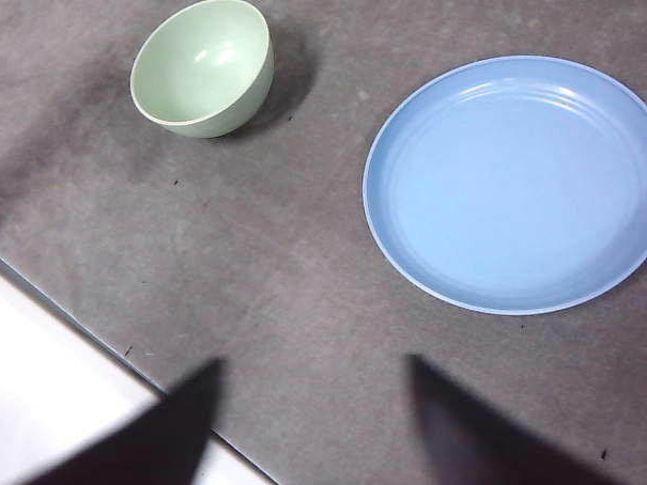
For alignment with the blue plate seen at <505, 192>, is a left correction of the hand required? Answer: no
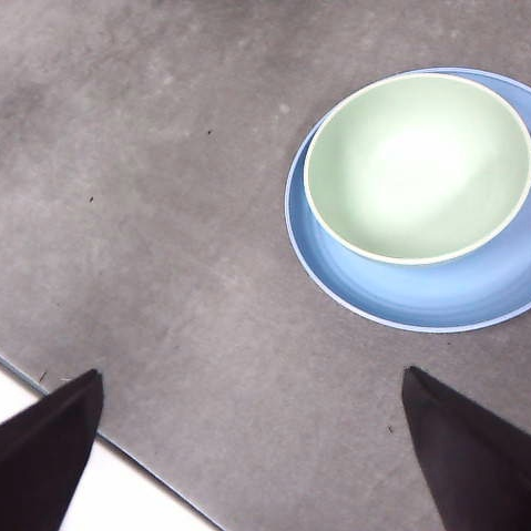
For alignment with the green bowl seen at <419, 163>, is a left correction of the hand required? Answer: no
